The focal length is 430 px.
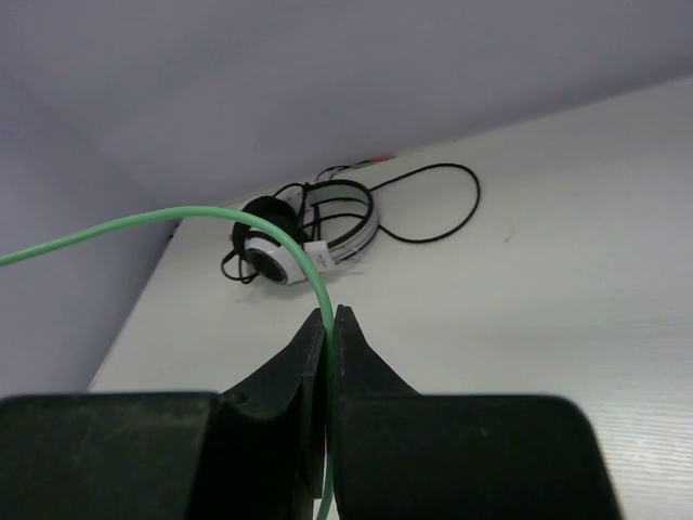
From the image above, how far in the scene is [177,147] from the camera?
2.515 feet

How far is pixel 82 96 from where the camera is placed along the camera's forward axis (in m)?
0.717

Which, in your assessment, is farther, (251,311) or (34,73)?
(34,73)

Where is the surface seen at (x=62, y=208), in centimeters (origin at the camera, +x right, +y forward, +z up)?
(-50.6, 74.8, 9.6)

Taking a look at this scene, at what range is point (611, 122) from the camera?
1.587 feet

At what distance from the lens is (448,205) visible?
53.3 cm

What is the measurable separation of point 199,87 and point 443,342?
0.526 m

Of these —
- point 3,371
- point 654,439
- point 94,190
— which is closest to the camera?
point 654,439

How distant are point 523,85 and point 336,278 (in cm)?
34.2

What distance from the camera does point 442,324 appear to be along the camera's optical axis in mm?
437

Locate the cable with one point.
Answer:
[218,212]

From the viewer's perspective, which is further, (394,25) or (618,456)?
(394,25)

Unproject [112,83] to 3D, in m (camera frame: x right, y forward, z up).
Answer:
(-0.381, 0.682, 0.288)

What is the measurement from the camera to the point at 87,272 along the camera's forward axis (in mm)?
770

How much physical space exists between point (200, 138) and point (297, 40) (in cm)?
27.0

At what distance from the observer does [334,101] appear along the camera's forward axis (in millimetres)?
620

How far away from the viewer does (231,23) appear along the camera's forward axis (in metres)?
0.557

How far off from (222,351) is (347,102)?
1.286ft
